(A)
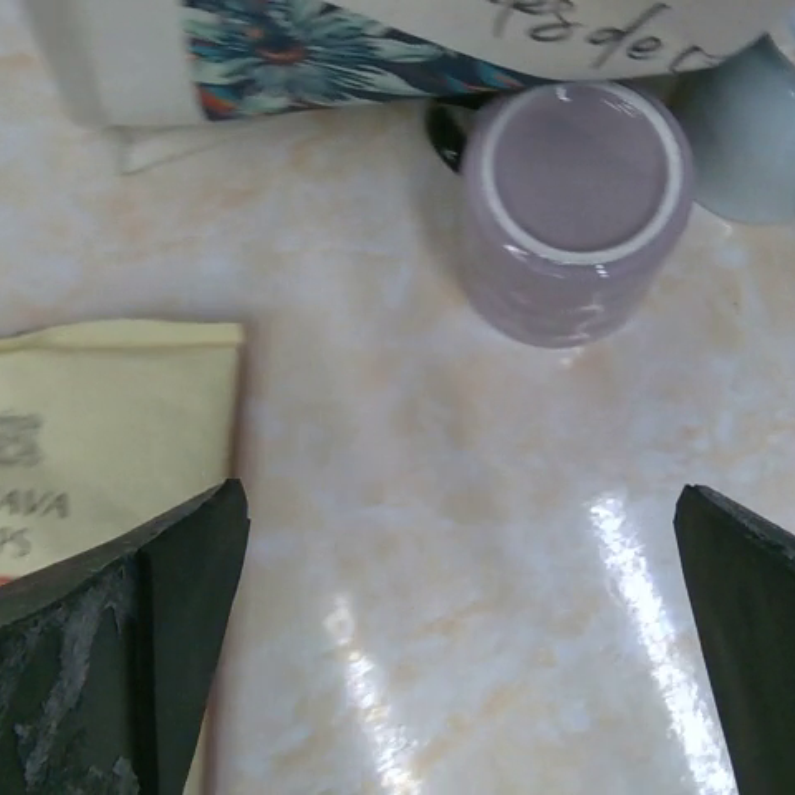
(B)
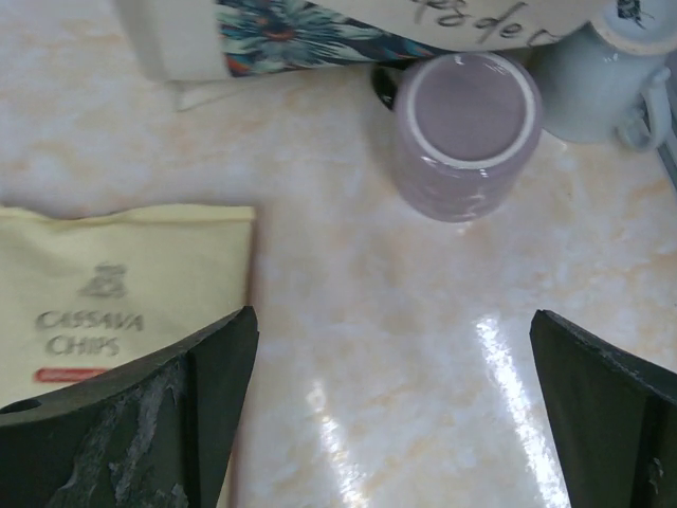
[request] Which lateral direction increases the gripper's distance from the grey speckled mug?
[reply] left
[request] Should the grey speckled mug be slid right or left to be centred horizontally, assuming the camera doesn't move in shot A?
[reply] left
